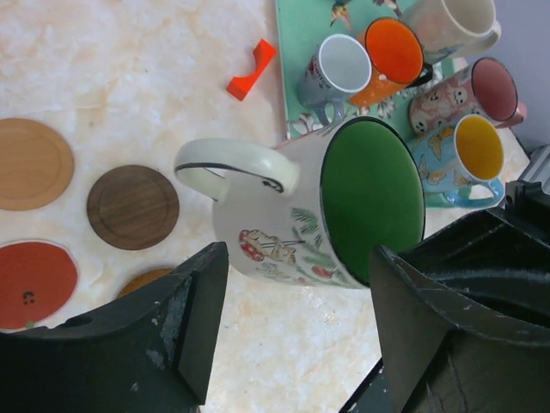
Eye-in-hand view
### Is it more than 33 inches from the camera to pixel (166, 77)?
No.

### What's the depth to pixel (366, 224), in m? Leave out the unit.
0.248

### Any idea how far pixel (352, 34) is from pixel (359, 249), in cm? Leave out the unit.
41.1

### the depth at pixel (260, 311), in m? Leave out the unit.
0.435

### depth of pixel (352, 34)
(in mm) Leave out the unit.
537

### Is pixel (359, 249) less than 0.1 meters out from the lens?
No.

